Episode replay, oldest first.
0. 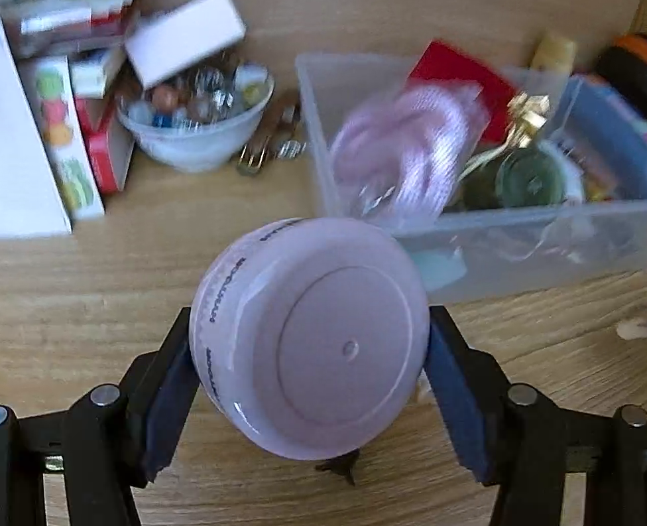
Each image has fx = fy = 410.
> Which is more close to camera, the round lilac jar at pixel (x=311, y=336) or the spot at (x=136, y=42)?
the round lilac jar at pixel (x=311, y=336)
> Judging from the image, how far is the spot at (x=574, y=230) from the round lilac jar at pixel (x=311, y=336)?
roughly 6.4 in
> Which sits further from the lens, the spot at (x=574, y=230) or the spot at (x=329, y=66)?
the spot at (x=329, y=66)
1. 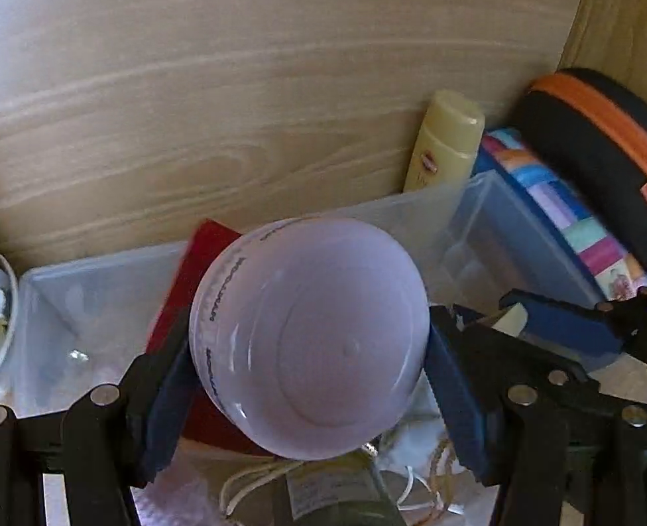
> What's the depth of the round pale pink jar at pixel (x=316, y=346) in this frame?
roughly 3.3 in
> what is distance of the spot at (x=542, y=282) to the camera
roughly 8.5 in
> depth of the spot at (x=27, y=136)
roughly 6.1 in
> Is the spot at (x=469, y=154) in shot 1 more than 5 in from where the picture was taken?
yes
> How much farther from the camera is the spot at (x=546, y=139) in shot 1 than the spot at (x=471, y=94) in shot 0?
3.2 in
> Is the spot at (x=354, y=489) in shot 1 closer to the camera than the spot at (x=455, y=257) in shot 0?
yes
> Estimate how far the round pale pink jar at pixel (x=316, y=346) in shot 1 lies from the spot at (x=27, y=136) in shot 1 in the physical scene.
roughly 7.0 in
